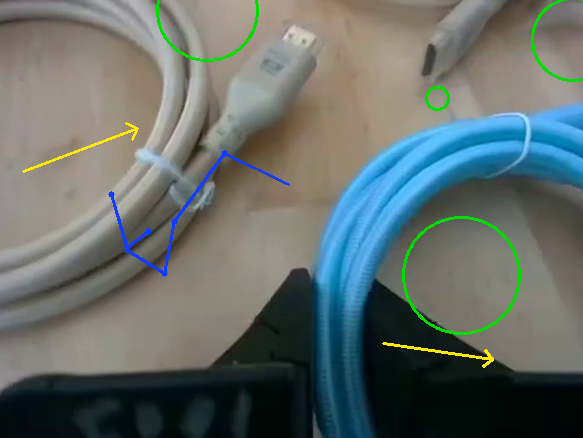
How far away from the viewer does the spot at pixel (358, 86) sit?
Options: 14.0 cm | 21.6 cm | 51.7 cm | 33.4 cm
14.0 cm

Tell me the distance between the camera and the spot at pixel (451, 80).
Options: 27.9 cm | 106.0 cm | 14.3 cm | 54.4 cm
14.3 cm

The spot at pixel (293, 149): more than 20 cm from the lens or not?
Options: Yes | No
No

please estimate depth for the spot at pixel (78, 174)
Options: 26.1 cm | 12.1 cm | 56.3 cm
12.1 cm

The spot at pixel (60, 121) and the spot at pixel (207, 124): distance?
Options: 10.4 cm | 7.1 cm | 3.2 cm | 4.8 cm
4.8 cm

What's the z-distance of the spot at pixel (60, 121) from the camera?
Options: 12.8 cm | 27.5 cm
12.8 cm

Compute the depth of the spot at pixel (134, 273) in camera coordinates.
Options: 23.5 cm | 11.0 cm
11.0 cm

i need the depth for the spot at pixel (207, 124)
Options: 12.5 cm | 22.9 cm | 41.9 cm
12.5 cm

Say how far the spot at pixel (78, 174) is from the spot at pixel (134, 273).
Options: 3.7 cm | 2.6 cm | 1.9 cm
3.7 cm

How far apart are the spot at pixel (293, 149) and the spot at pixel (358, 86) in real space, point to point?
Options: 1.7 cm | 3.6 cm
3.6 cm

